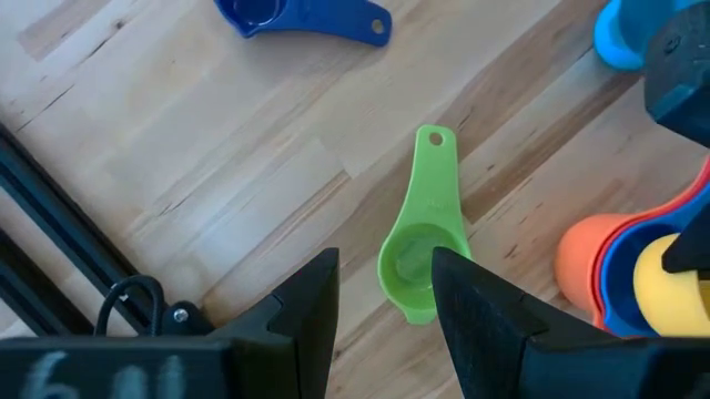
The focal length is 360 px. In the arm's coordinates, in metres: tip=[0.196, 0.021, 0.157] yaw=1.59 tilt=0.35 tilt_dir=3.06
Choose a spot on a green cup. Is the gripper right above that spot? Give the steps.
Green cup: at (423, 239)
Going straight down, the gripper lands at: (363, 228)
Offset right in the picture ≈ 0.044 m
Offset up in the picture ≈ -0.009 m
Picture right, in the arm's axes = (cos(yaw), sin(yaw)) = (cos(1.59), sin(1.59)) = (-0.019, 1.000)
Picture up, in the arm's axes = (-sin(yaw), cos(yaw)) = (-1.000, -0.019)
Move = offset right × picture right + offset up × picture up = 0.044 × (-0.019, 1.000) + (-0.009) × (-1.000, -0.019) = (0.008, 0.044) m
Target = tip + move = (0.196, 0.021) + (0.008, 0.044) = (0.204, 0.065) m
Distance to move = √(0.008² + 0.044²) = 0.045 m
Lined up (within 0.02 m)? 0.045 ≥ 0.02, so no
